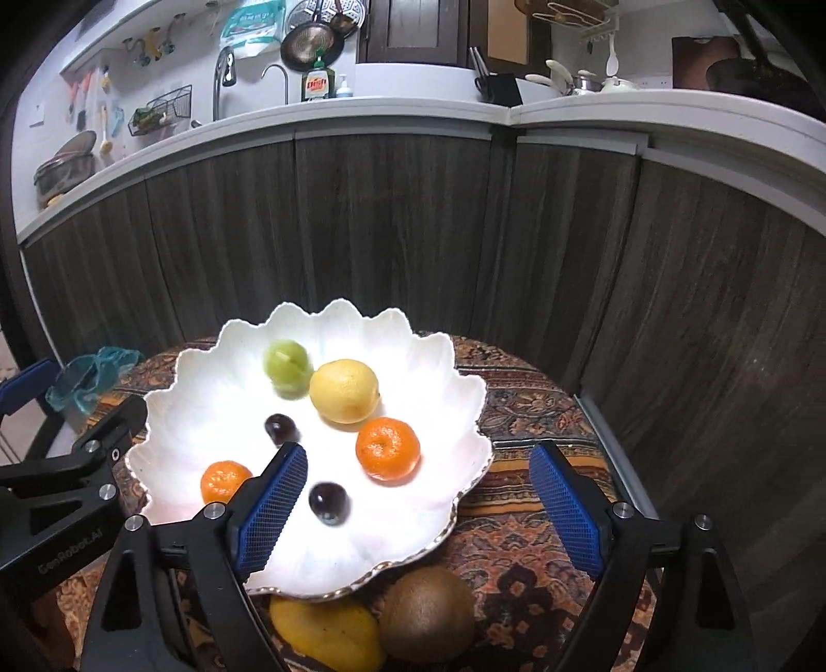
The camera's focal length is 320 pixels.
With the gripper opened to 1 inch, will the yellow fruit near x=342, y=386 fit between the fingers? no
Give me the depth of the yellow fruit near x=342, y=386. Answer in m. About 0.25 meters from the camera.
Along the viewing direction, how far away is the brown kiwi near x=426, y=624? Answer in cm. The brown kiwi near x=426, y=624 sits about 12 centimeters away.
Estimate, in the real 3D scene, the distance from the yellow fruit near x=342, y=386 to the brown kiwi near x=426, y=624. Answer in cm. Looks like 18 centimeters.
